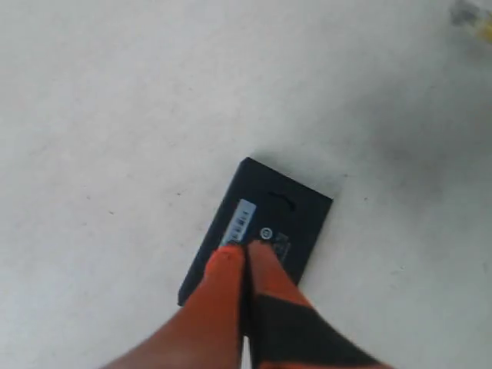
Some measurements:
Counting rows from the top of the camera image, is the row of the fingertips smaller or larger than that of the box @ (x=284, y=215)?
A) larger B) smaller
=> A)
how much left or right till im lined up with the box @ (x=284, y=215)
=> 1.9cm to the right.
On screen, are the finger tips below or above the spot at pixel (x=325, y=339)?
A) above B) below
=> A)
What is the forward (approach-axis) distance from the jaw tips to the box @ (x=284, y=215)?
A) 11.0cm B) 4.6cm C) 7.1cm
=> C)
